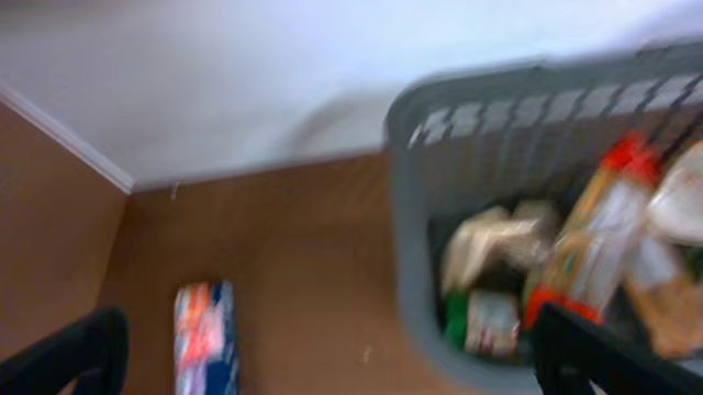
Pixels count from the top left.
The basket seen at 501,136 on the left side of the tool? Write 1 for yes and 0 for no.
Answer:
0
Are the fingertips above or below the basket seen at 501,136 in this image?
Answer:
below
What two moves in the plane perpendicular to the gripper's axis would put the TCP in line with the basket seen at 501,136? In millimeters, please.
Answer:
right by 185 millimeters and down by 53 millimeters
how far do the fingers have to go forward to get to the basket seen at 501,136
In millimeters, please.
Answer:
360 millimeters
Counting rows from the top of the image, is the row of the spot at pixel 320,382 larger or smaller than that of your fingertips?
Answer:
larger
